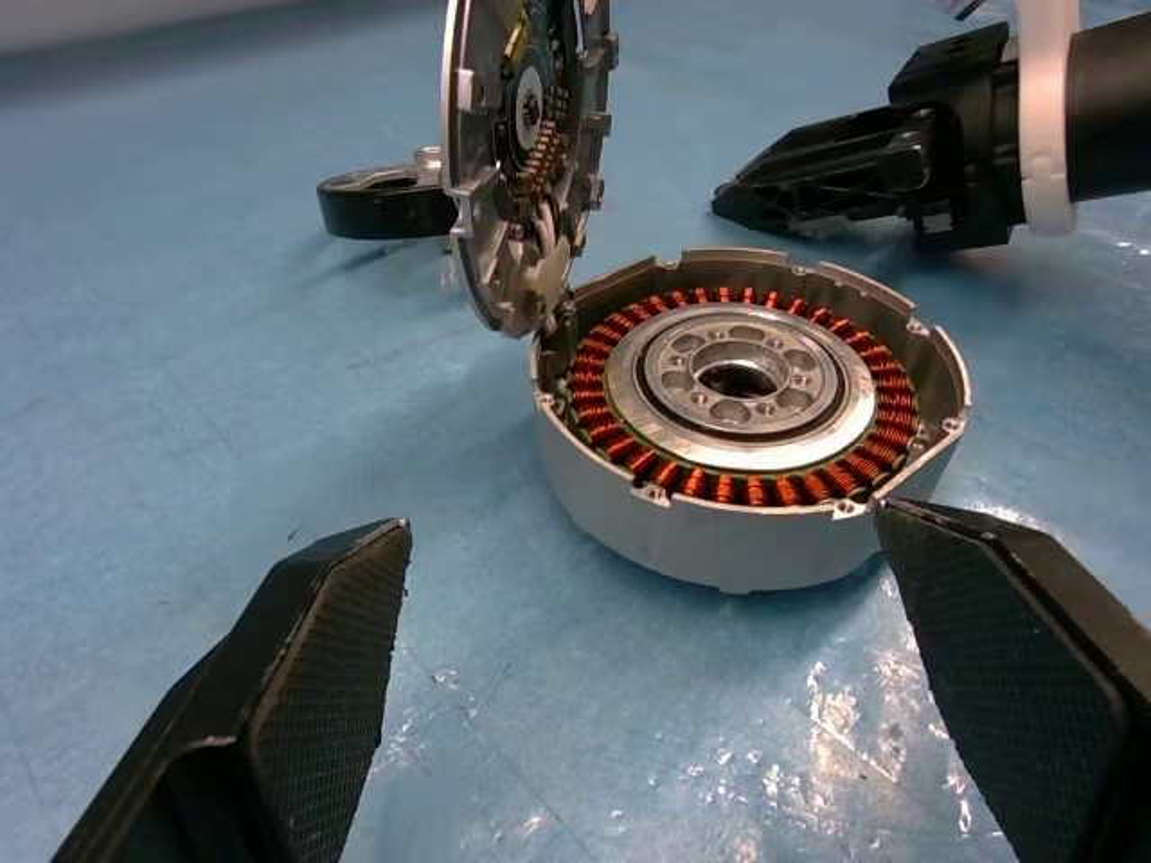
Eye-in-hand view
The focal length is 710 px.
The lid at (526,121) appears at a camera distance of 13.7 cm.
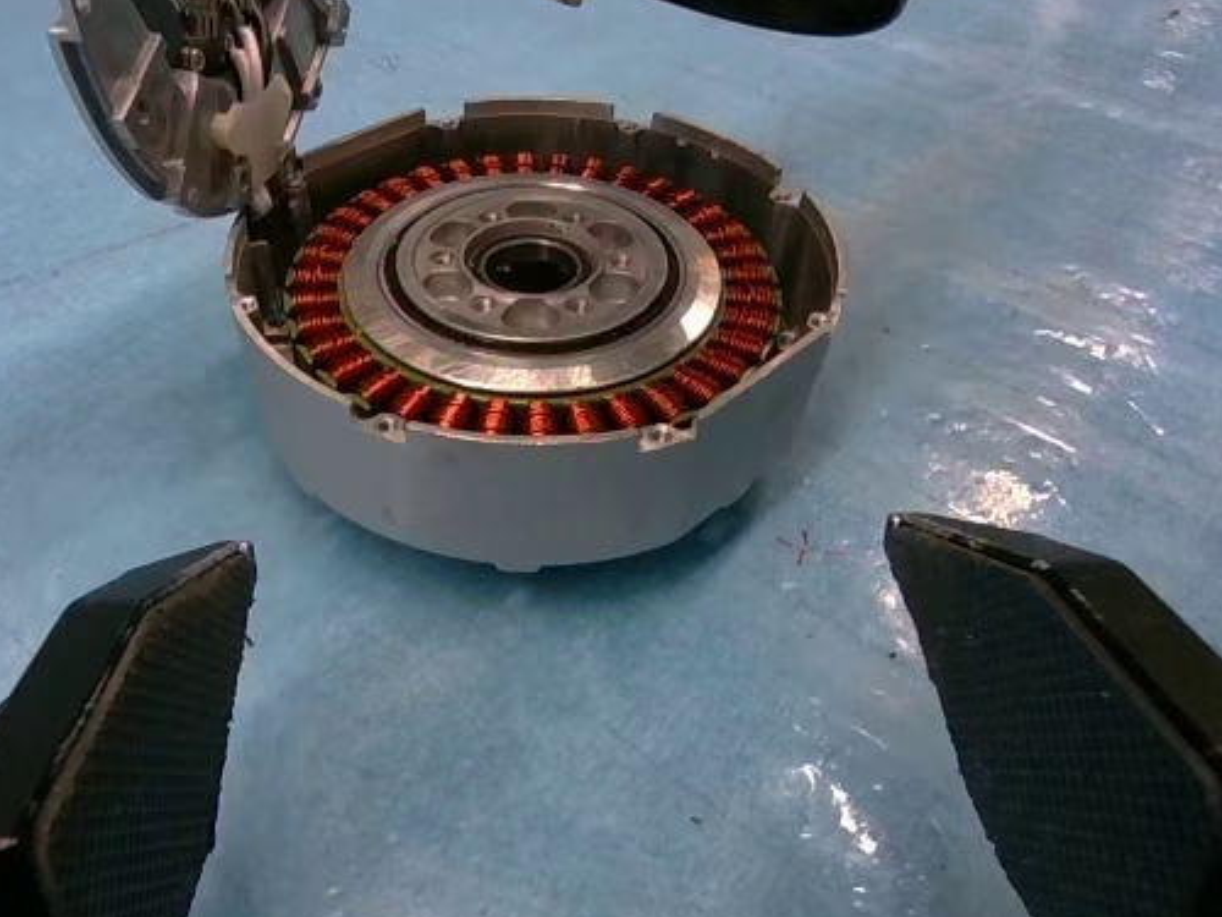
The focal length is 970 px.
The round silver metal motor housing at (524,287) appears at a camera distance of 15.3 cm.
